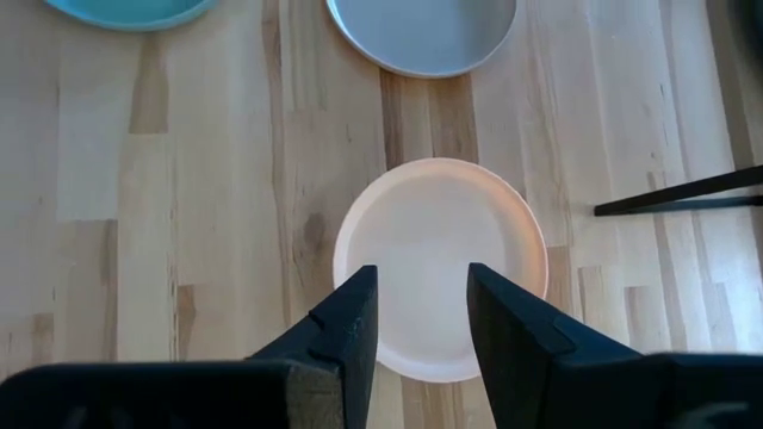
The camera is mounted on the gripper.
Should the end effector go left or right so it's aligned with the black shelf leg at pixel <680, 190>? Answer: Right
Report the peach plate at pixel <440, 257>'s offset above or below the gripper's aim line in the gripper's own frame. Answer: 101 mm down
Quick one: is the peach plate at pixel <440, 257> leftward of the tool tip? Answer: No
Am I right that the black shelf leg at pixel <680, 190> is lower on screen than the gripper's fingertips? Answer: No
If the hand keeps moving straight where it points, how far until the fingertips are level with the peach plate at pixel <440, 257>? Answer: 214 mm
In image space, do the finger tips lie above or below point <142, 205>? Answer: Below
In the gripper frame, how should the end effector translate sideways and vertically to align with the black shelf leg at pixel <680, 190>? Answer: 201 mm right, 25 mm down
